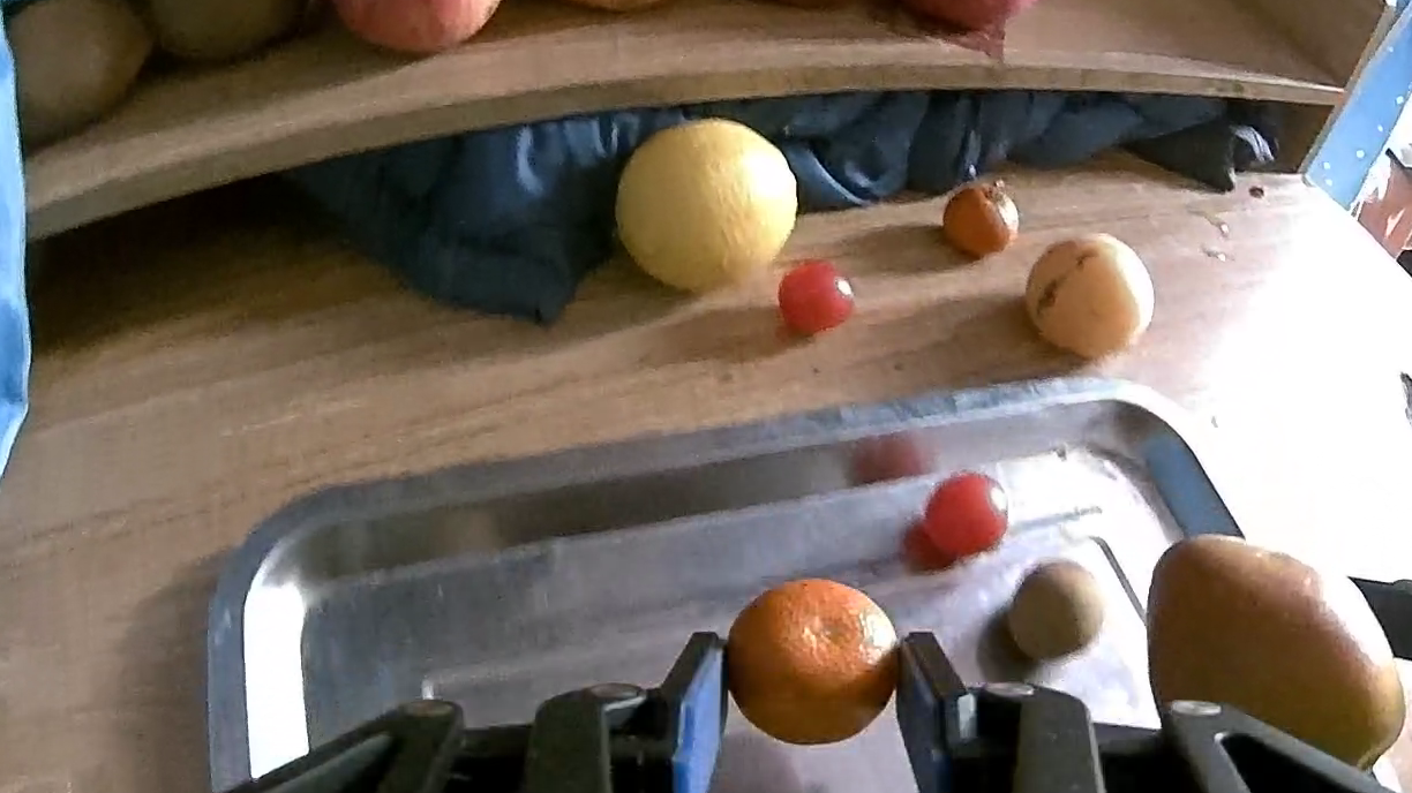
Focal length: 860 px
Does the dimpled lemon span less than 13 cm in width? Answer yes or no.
yes
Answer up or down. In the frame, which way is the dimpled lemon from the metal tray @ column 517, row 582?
up
